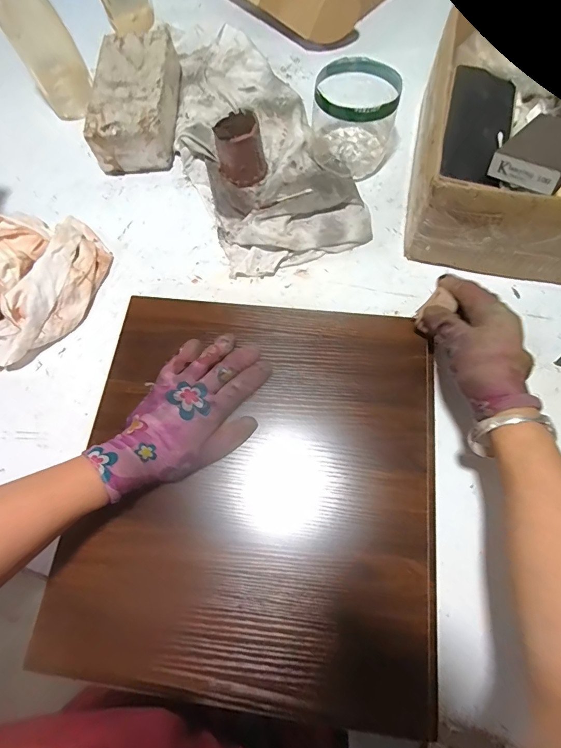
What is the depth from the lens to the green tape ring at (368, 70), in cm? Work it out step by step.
Opposite edges: (314, 89), (402, 89)
True size parallel to the image plane ≈ 10.6 cm
Apparent size = 402 - 314 = 88 px
Focal length ≈ 400 px
Distance from the camera = focal length · true size / apparent size = 400 · 10.6 / 88 = 48.2 cm
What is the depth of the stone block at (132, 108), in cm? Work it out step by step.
Opposite edges: (157, 25), (141, 173)
True size parallel to the image plane ≈ 21.5 cm
Apparent size = √((157 - 141)² + (173 - 25)²) = 149 px
Distance from the camera = focal length · true size / apparent size = 400 · 21.5 / 149 = 57.7 cm
